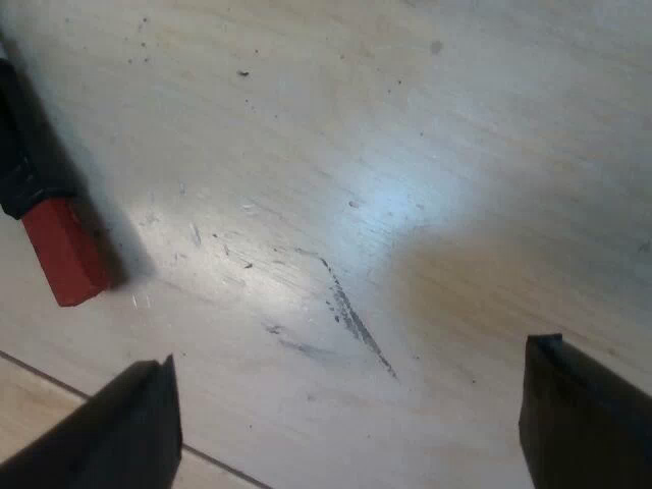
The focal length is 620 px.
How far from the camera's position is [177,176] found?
0.941 feet

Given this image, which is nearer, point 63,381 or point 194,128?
point 194,128

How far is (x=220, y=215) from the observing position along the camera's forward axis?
28.4 centimetres

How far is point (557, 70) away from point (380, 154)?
76 mm

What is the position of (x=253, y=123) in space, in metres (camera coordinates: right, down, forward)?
(-0.036, -0.058, 0.275)

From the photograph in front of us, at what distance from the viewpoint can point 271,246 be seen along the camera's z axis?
11.02 inches

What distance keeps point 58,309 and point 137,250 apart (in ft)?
0.18

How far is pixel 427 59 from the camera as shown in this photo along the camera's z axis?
25.4 centimetres

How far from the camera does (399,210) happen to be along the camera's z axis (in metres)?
0.26

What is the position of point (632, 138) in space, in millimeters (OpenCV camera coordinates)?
(113, -45, 240)

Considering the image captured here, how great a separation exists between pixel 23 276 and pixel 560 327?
0.26 m

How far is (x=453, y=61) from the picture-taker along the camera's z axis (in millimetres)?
252

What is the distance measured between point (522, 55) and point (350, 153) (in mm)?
78

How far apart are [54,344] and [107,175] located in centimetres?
9.1

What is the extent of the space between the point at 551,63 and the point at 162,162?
17.2 cm

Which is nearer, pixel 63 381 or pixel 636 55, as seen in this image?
pixel 636 55

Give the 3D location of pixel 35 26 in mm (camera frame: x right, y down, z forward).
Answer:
(-141, -108, 295)

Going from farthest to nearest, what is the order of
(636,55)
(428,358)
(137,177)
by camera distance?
(137,177)
(428,358)
(636,55)

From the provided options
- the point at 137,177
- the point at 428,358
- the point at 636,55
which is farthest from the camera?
the point at 137,177

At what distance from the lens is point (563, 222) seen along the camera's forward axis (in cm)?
24.9

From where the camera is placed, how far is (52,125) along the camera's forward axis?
0.982ft

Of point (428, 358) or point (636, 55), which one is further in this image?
point (428, 358)

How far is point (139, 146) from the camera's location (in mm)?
290
